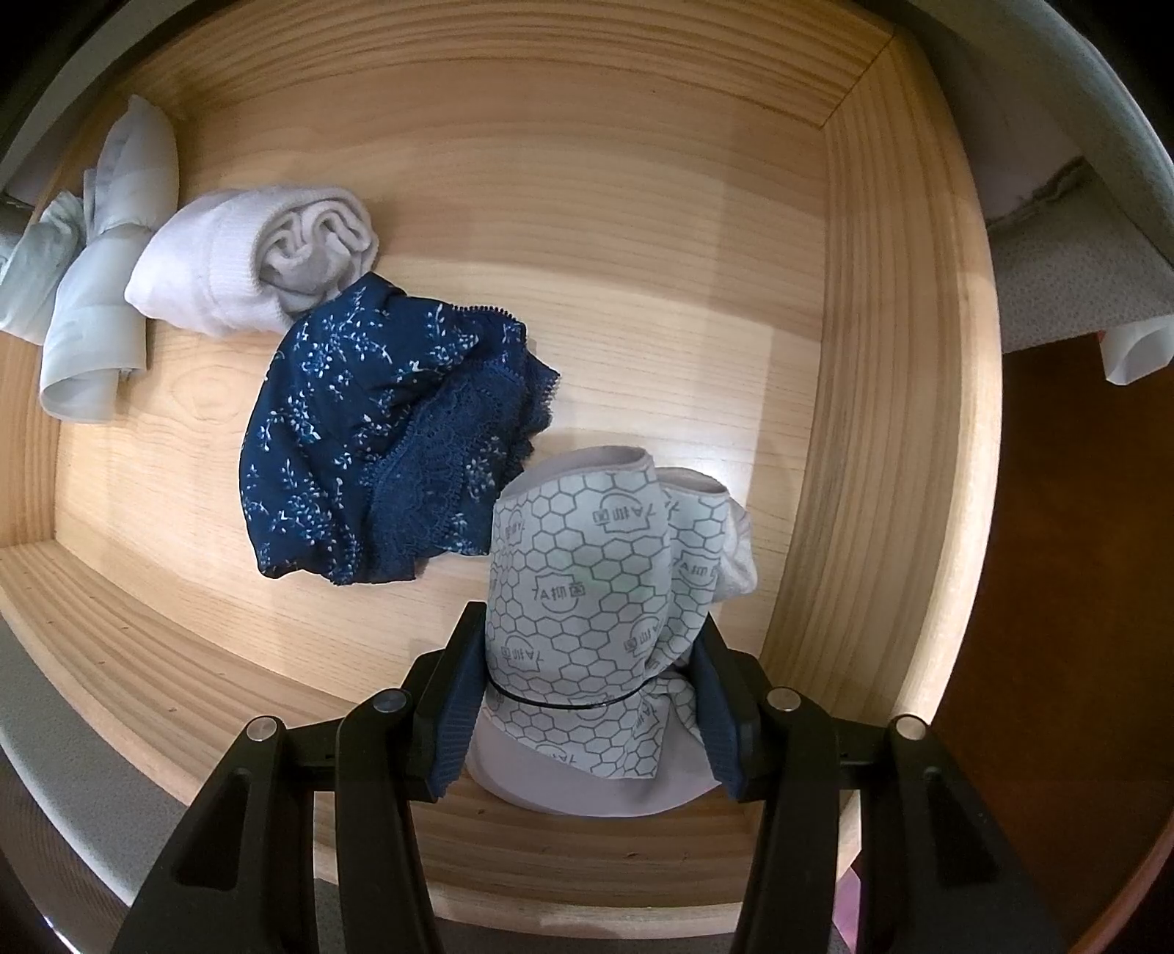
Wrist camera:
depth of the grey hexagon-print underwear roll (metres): 0.089
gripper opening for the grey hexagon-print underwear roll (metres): 0.047
